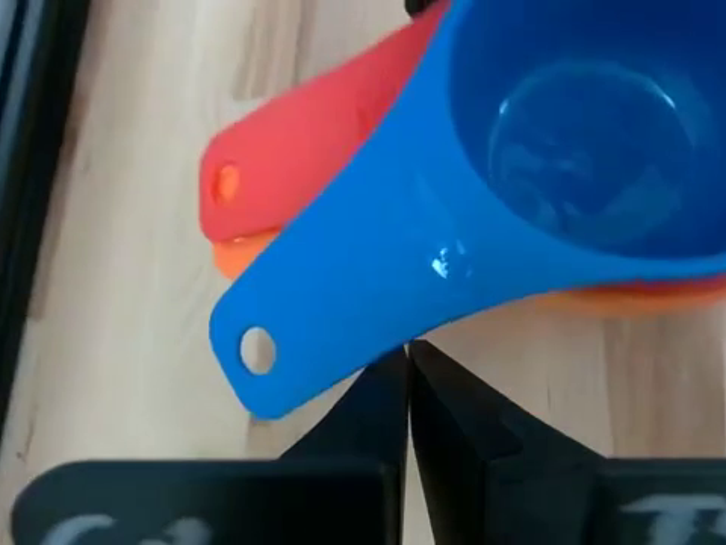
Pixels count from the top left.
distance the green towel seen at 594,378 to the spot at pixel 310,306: not in this picture
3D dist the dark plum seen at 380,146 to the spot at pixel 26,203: not in frame
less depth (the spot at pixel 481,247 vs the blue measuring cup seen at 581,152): the spot at pixel 481,247
